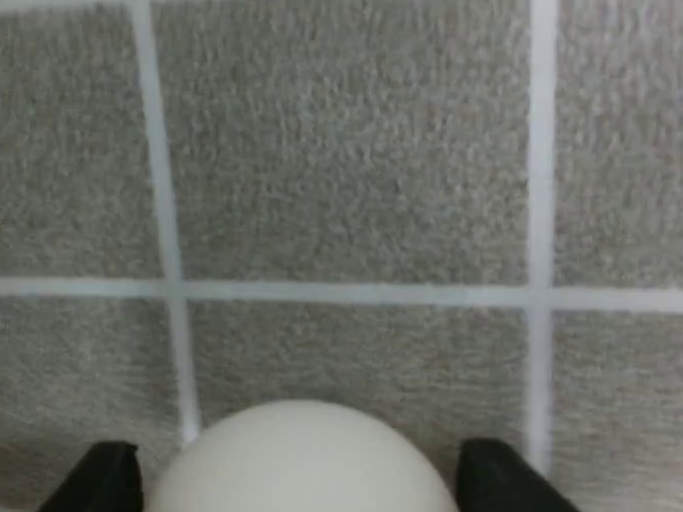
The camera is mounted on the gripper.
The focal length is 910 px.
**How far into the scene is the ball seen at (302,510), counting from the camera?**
I'd estimate 0.091 metres.

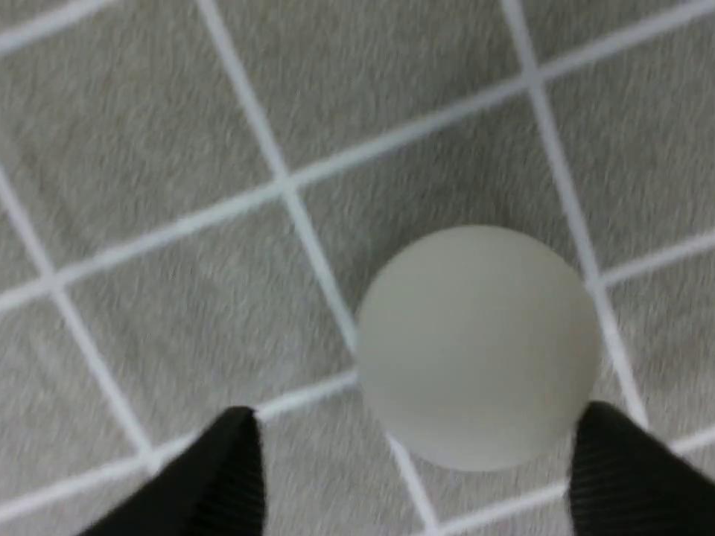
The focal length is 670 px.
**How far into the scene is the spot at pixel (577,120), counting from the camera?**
I'd estimate 0.121 metres.

